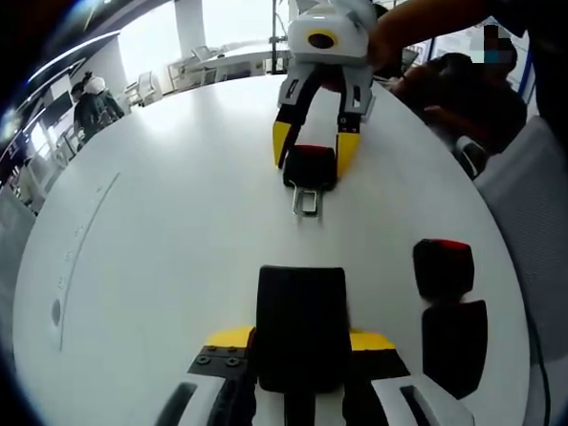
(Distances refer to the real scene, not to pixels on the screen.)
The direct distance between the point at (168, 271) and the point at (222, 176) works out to 4.6 inches.
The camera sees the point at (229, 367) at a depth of 2.4 inches.
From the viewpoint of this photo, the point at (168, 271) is 5.9 inches away.
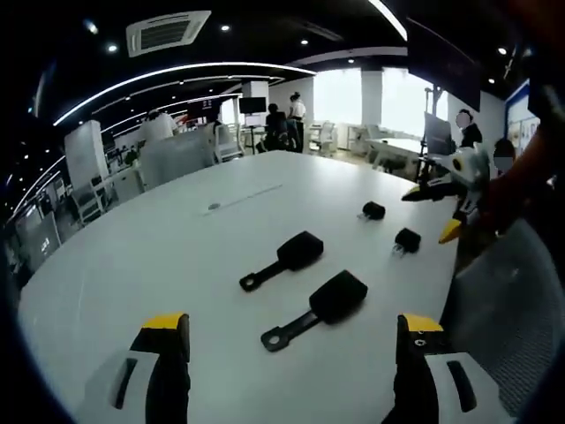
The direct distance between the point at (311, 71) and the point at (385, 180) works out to 213.8 inches.
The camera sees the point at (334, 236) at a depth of 15.0 inches.
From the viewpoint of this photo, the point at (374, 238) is 14.6 inches away.
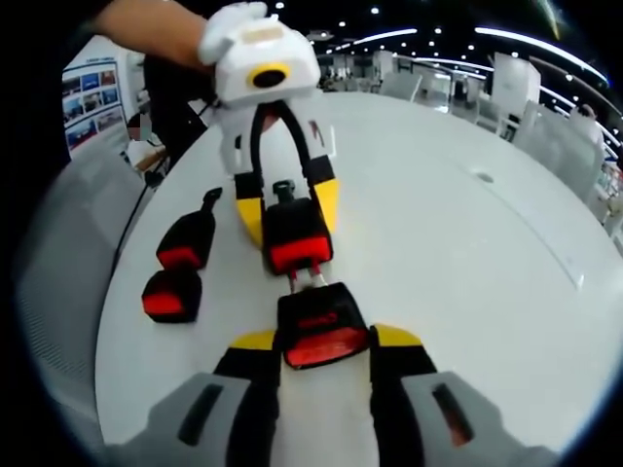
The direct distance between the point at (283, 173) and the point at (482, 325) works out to 12.0 inches.
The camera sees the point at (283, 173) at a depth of 11.5 inches.
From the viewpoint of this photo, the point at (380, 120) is 20.8 inches away.
